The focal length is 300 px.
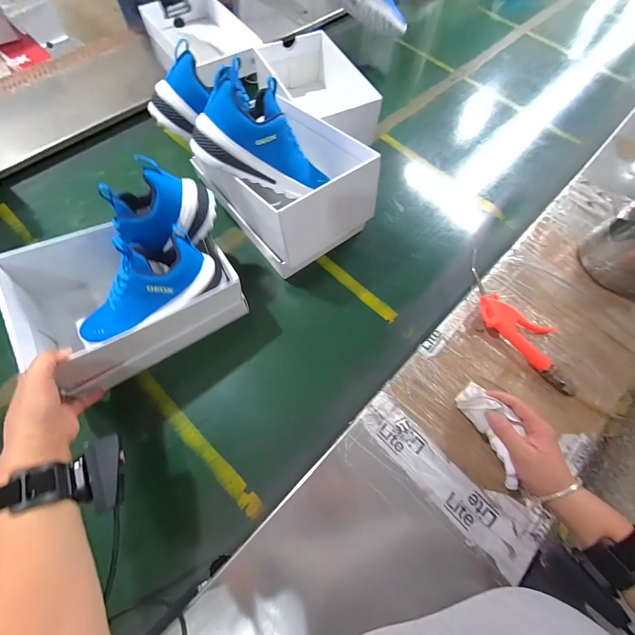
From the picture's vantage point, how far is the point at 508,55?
1052mm

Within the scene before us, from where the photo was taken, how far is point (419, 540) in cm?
37.2

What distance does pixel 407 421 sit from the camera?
1.379 ft

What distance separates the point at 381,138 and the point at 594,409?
65.6cm

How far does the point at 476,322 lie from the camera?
48.6 centimetres

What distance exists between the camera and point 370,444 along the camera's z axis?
406mm

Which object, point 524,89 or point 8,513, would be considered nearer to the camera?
point 8,513

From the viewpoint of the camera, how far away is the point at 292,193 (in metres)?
0.47

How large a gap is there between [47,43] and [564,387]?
2.42 metres

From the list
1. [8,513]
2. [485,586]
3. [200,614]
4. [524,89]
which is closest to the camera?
[8,513]

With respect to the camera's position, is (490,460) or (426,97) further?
(426,97)

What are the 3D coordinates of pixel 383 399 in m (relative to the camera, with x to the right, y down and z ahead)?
(0.095, 0.118, 0.428)

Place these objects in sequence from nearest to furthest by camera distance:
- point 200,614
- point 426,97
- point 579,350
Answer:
point 200,614 → point 579,350 → point 426,97

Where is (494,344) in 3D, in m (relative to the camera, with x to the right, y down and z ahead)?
(0.285, 0.043, 0.479)

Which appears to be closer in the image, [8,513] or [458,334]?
[8,513]

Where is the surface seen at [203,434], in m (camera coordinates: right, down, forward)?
(-0.165, 0.170, 0.432)

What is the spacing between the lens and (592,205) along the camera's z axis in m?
0.61

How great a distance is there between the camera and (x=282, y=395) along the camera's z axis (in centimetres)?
48.1

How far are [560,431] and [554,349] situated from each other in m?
0.13

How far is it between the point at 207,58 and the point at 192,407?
770mm

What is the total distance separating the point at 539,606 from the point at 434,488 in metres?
0.15

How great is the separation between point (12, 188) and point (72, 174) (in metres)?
0.10

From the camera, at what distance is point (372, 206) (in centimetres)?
50.7
